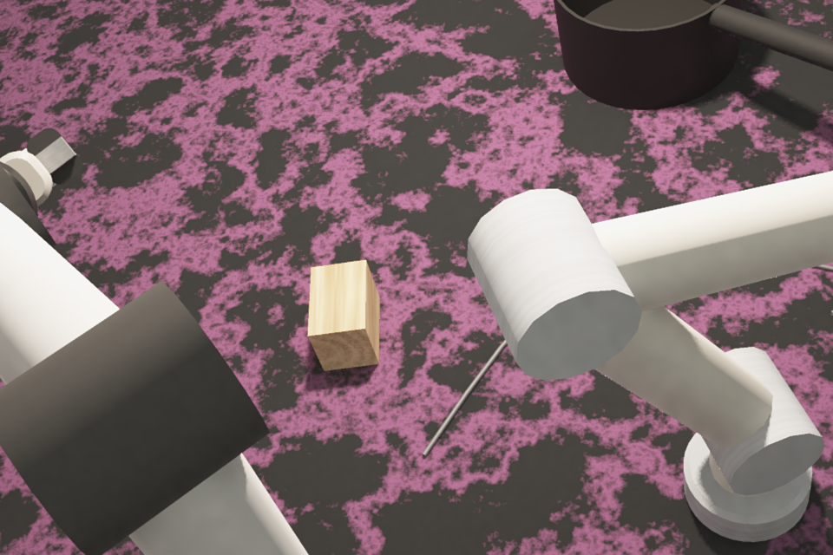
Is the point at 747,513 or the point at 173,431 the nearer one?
the point at 173,431

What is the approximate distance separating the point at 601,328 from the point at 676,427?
32.8 centimetres

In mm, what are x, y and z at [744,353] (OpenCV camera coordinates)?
(207, 48, 721)

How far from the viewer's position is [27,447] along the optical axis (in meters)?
0.351

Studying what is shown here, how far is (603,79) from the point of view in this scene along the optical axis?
1026mm

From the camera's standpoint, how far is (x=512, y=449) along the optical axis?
85.0 centimetres

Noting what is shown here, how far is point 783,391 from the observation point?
2.312 ft

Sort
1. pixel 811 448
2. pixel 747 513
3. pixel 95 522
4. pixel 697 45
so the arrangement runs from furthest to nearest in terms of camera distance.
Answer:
pixel 697 45 > pixel 747 513 > pixel 811 448 > pixel 95 522

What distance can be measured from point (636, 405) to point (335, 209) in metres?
0.340

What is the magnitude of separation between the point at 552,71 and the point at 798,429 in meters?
0.510

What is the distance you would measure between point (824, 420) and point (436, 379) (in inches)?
11.44

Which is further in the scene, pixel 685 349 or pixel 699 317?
pixel 699 317

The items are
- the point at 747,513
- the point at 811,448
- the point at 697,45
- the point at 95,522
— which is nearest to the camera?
the point at 95,522

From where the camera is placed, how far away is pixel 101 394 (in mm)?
358

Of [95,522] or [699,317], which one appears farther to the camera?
[699,317]

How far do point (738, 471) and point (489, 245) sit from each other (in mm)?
252

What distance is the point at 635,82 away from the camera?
1.012 meters

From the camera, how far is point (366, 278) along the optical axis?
91.6 centimetres

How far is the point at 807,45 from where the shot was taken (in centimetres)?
89.2

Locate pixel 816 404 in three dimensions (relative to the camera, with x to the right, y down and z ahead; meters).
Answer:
(0.290, 0.092, 0.824)

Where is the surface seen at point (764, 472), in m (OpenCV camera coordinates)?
(0.215, 0.120, 0.704)

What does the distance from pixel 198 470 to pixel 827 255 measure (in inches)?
14.77

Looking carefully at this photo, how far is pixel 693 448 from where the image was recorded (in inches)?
30.82
